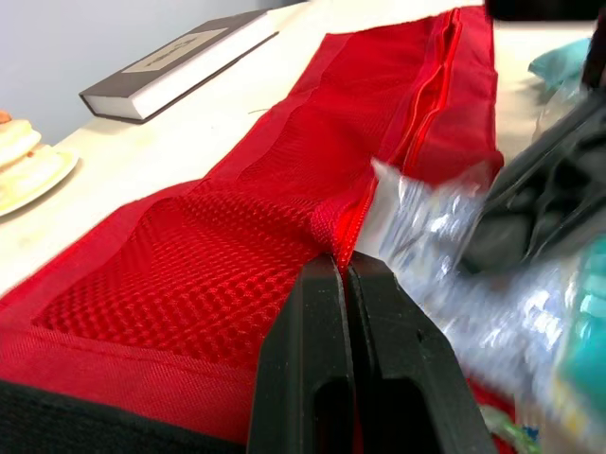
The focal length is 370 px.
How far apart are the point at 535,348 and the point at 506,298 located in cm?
1.4

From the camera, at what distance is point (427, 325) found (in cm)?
6.4

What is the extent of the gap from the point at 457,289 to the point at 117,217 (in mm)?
186

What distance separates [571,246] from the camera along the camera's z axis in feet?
0.322

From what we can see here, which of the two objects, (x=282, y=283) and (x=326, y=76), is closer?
(x=282, y=283)

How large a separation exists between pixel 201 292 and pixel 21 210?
403mm

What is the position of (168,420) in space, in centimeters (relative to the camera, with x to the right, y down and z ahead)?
(-3.4, 4.8, 9.2)

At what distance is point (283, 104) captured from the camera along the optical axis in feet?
1.031

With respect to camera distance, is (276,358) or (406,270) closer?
(276,358)

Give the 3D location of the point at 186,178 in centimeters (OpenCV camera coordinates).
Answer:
(-10.4, -4.3, 32.6)

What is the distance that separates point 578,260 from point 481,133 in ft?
0.424

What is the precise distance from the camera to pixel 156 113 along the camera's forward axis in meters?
0.497

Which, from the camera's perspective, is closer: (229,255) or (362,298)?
(362,298)

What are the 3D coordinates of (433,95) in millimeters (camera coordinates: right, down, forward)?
(86, -89, 249)

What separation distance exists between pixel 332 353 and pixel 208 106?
43.8 centimetres

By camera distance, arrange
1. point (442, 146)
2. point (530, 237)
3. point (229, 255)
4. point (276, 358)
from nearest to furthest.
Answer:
point (276, 358), point (530, 237), point (229, 255), point (442, 146)

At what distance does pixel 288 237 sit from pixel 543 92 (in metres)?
0.229

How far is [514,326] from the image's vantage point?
0.315 ft

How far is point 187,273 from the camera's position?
127mm

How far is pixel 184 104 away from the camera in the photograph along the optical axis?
1.589 ft

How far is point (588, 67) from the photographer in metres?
0.103

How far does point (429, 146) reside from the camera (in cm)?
19.8

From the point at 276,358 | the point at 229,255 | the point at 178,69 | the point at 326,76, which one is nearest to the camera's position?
the point at 276,358
